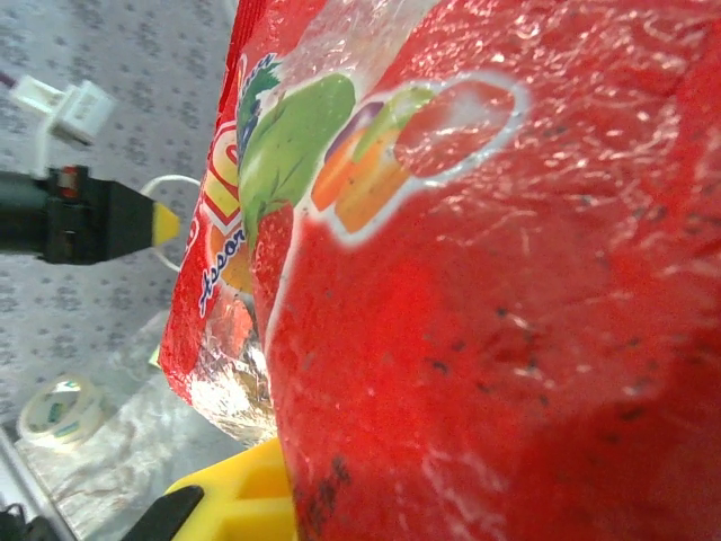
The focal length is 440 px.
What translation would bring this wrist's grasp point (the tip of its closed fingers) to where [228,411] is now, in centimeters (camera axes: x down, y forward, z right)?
(0.1, 2.0, -3.6)

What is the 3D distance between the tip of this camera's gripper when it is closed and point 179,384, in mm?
63

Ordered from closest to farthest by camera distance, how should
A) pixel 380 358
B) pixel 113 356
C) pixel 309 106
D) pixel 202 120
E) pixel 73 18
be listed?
pixel 380 358
pixel 309 106
pixel 73 18
pixel 113 356
pixel 202 120

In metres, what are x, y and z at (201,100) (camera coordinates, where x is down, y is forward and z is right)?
(-0.305, 0.785, -0.289)

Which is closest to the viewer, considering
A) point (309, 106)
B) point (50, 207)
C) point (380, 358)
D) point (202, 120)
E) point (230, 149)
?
point (380, 358)

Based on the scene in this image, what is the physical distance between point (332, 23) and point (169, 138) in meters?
0.78

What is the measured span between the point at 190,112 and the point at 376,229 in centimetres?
83.1

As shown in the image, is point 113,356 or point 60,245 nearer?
point 60,245

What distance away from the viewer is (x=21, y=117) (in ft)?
1.95

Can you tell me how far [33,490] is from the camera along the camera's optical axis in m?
0.60

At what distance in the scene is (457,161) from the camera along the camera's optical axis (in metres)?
0.05

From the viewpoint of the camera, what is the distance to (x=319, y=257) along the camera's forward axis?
6.3 centimetres

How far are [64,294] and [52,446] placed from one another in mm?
235

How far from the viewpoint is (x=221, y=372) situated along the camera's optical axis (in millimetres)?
111

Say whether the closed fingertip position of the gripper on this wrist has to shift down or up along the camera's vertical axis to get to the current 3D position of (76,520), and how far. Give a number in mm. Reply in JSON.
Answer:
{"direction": "down", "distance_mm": 280}

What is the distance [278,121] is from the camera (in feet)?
0.27

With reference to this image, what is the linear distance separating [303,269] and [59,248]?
0.29 m

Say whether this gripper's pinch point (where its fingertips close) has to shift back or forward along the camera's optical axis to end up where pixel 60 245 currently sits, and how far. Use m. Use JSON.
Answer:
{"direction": "forward", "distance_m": 0.189}

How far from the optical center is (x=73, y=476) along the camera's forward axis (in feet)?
1.96

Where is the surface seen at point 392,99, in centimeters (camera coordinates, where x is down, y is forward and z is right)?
(-2.5, 6.4, 0.4)

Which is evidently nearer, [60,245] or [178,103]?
[60,245]

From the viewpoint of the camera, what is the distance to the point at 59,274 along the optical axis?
2.267 feet

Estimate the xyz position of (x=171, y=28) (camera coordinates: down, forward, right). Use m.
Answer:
(-0.394, 0.709, -0.309)

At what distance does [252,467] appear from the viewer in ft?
0.23

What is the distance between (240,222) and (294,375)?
6.6 centimetres

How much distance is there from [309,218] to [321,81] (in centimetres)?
2.9

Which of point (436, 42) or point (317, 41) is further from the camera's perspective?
point (317, 41)
